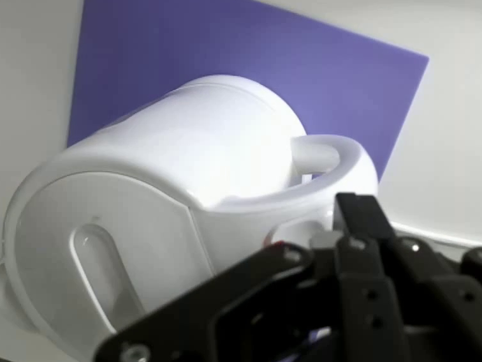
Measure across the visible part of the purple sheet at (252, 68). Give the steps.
Actual size ≈ 26.6 cm
Opposite edges: (78, 47), (416, 88)
Size in the image = √((416 - 78)² + (88 - 47)²) = 340 px
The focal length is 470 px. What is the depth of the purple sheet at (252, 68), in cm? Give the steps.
Depth = focal length · actual size / size in the image = 470 · 26.6 / 340 = 36.8 cm
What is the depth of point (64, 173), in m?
0.203
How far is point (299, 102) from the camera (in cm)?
35.5
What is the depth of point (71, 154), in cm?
20.3
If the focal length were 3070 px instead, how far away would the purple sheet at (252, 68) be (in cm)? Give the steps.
Depth = focal length · actual size / size in the image = 3070 · 26.6 / 340 = 240.2 cm
